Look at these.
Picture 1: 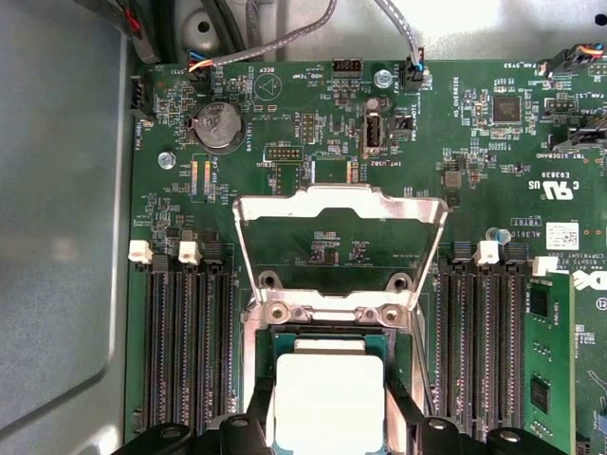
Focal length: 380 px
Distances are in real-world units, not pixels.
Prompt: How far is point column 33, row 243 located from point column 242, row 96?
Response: 9.9 cm

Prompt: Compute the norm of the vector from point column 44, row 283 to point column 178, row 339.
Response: 5.9 cm

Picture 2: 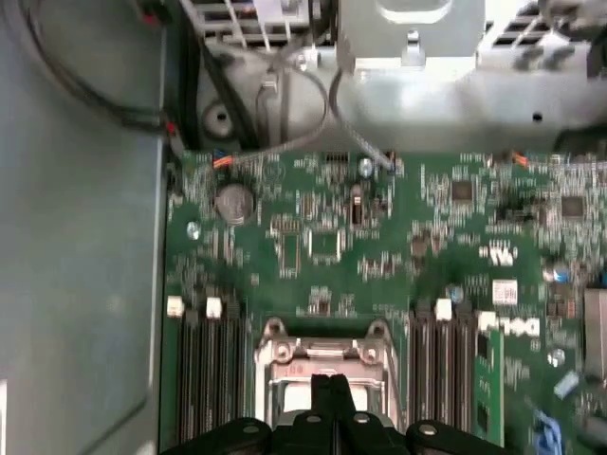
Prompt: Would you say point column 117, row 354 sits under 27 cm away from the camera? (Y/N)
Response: Y

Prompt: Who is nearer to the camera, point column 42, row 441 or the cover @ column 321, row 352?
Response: point column 42, row 441

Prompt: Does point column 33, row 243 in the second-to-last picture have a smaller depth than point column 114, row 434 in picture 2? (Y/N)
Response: Y

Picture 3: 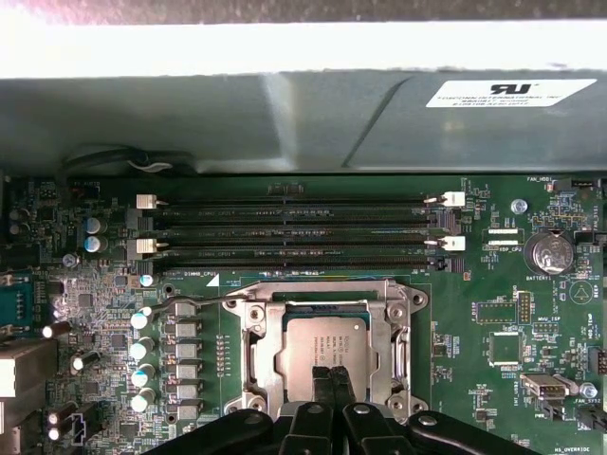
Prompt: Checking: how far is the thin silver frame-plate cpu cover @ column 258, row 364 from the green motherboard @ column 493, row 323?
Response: 12.1 cm

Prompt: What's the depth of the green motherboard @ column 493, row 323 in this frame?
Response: 19.1 cm

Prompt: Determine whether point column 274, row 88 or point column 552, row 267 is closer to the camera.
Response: point column 274, row 88

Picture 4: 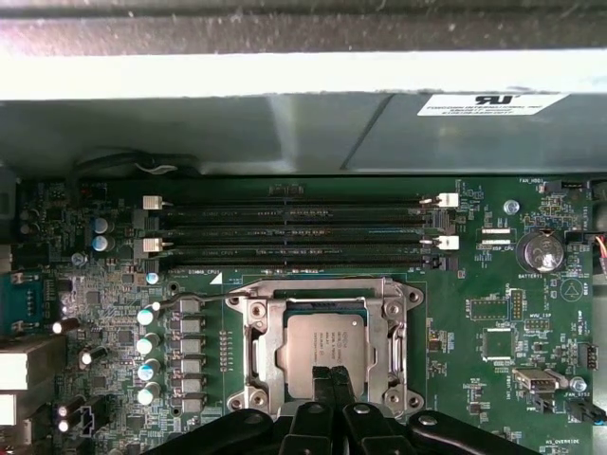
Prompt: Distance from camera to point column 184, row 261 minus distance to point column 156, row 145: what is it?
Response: 4.5 cm

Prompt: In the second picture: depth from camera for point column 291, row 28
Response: 19.8 cm

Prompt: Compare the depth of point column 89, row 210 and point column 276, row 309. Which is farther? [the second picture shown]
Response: point column 276, row 309

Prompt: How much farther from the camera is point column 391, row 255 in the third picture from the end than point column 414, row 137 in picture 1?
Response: 4.2 cm

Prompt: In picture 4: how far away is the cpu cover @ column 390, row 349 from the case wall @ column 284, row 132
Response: 12.6 cm

